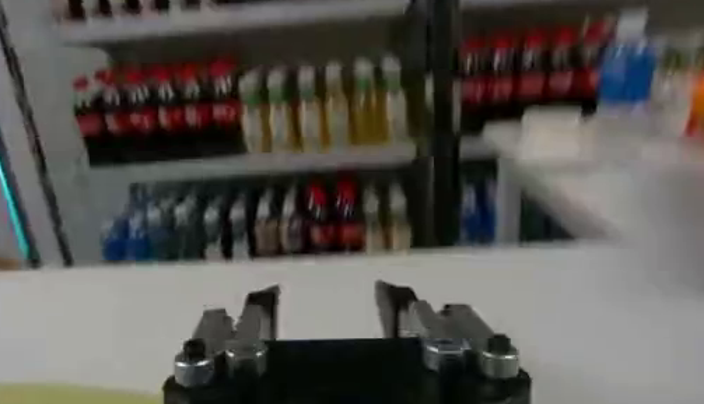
The surface at <164, 221> is how far from the surface at <324, 34>?
1. 170.2 cm
2. 60.7 cm
3. 101.7 cm
4. 285.1 cm
2.
I'd like the distance from the camera to the surface at <164, 221>.
1. 110.9 cm
2. 238.4 cm
3. 75.7 cm
4. 162.6 cm
1.
Less than 47 cm from the camera: is that where the surface at <283, 45> is?
1. Yes
2. No
2.
Report the depth value at the surface at <324, 34>.
1. 57.7 cm
2. 212.2 cm
3. 110.6 cm
4. 30.1 cm
3.
So how far away from us is the surface at <179, 67> in this picture?
1. 170.3 cm
2. 107.6 cm
2.
Where along the depth axis is the surface at <151, 71>, counting from the camera?
1. 66.6 cm
2. 274.9 cm
3. 106.8 cm
4. 171.3 cm
3.
What distance separates the surface at <417, 31> from the surface at <283, 45>?
1. 20.8 cm
2. 32.8 cm
2.
